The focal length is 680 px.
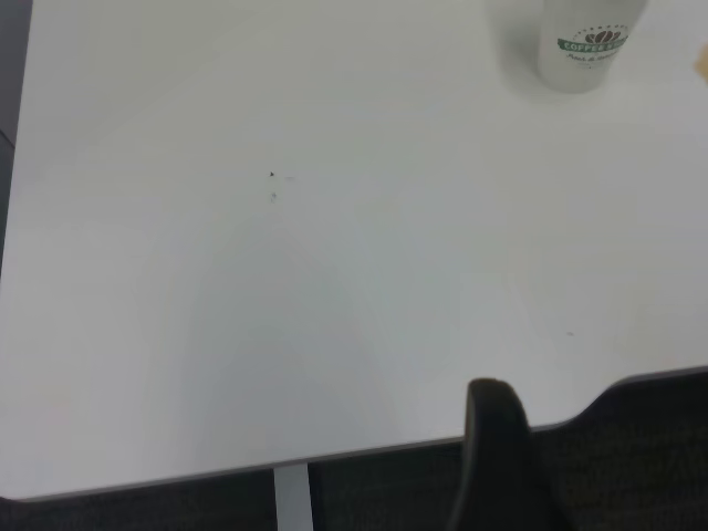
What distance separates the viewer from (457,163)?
561 millimetres

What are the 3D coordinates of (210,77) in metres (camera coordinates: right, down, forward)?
(-0.136, -0.177, 0.614)

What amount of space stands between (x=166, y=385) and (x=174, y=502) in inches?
35.39

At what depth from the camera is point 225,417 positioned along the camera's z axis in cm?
47.9

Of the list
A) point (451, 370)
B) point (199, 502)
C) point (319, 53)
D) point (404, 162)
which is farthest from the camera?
point (199, 502)

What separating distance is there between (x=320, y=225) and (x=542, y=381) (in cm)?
20.7

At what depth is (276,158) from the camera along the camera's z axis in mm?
573

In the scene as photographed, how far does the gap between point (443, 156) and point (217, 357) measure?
0.804ft

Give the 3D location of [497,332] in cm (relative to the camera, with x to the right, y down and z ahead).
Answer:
(9.9, 4.3, 49.5)

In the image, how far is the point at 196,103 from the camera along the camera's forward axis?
1.977 feet

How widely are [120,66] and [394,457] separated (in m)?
0.902

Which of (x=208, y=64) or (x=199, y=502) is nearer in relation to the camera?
(x=208, y=64)

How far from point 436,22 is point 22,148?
0.384 meters

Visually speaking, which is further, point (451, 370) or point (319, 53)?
point (319, 53)

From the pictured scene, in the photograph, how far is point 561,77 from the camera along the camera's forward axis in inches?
22.68

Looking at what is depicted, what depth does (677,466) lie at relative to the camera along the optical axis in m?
1.263

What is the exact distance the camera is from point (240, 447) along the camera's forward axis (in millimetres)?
470

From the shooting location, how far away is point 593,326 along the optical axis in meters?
0.493

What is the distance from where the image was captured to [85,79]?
62.2 cm

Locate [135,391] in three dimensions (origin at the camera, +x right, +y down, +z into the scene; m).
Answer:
(-0.163, 0.085, 0.491)

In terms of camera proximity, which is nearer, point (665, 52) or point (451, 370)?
point (451, 370)

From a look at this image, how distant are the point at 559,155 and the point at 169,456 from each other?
380 millimetres

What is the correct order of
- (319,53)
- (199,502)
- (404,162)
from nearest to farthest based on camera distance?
(404,162)
(319,53)
(199,502)
